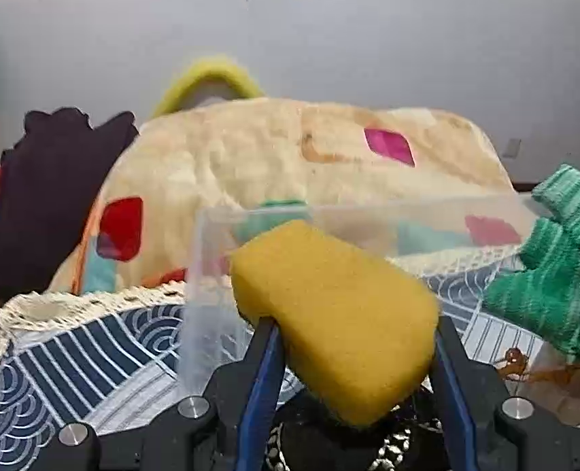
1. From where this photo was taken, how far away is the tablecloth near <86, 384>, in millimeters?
217 millimeters
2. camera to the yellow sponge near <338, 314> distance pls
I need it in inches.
4.2 inches
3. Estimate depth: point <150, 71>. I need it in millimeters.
1317 millimeters
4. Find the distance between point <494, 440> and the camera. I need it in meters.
0.064 meters
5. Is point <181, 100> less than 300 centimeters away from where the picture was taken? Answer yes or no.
Yes
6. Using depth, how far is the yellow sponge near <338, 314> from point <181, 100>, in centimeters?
140.5 centimeters
